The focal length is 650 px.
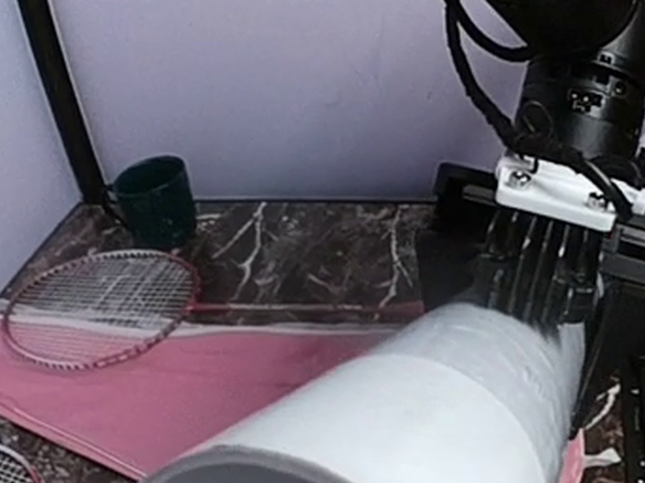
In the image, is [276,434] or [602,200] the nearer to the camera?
[276,434]

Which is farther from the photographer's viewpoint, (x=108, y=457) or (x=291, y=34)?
(x=291, y=34)

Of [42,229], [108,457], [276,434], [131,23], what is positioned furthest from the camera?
[42,229]

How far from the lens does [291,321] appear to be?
619mm

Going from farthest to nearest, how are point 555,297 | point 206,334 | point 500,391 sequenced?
point 206,334
point 555,297
point 500,391

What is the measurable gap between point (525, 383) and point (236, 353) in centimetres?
47.3

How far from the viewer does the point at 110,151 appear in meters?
0.952

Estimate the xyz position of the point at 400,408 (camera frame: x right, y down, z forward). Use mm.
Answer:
(13, 27, 102)

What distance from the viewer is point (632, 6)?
211mm

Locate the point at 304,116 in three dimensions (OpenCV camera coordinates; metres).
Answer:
(-0.025, -0.160, 0.819)

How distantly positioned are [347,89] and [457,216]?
0.556 meters

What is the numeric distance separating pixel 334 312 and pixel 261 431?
53.5 cm

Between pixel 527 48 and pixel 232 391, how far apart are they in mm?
403

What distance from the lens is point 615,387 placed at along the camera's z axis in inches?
19.02

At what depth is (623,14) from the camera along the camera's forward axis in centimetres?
21.0

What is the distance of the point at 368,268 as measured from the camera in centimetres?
67.0

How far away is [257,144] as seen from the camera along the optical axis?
86.7cm

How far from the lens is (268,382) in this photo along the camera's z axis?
1.817ft

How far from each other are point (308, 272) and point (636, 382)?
347mm

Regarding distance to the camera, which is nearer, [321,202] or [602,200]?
[602,200]

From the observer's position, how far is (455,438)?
0.099 metres

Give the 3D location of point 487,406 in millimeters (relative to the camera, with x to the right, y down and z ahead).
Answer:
(31, 31, 116)
